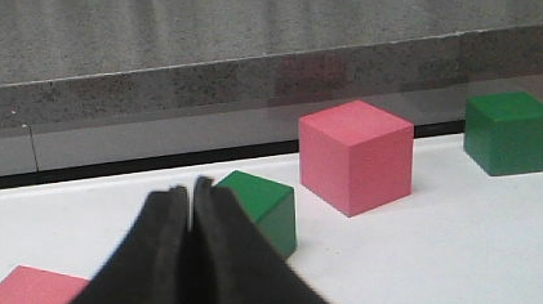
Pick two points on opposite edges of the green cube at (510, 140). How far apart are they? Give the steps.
Physical size ≈ 6.5 cm
Endpoints: (510, 93), (510, 173)
Size in pixels = 173 - 93 = 80 px
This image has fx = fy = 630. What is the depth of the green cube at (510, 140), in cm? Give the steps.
Depth = focal length · physical size / size in pixels = 630 · 6.5 / 80 = 51.2 cm
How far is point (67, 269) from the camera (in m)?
0.442
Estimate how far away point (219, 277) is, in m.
0.087
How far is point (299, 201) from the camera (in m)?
0.494
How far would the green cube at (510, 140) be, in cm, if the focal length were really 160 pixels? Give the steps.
Depth = focal length · physical size / size in pixels = 160 · 6.5 / 80 = 13.0 cm
